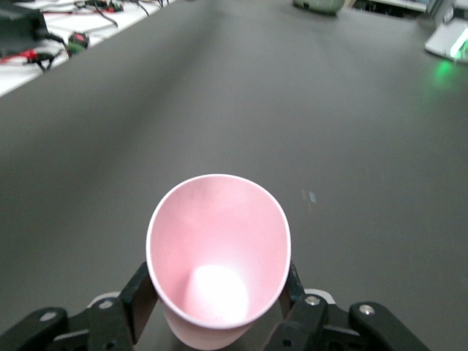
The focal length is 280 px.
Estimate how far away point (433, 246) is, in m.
0.299
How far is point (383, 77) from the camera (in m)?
0.695
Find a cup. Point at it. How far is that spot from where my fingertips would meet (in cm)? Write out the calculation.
Where the fingertips would meet: at (218, 285), depth ≈ 16.4 cm
Cup: at (218, 240), depth ≈ 18.1 cm
Forward = object depth − fingertip depth = 18.1 − 16.4 = 1.7 cm
Right of the fingertips ≈ -0.1 cm
Down from the fingertips ≈ -2.3 cm
Straight-line distance = √(forward² + right² + down²) = √(1.7² + (-0.1)² + (-2.3)²) = 2.9 cm
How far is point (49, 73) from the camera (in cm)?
46.1
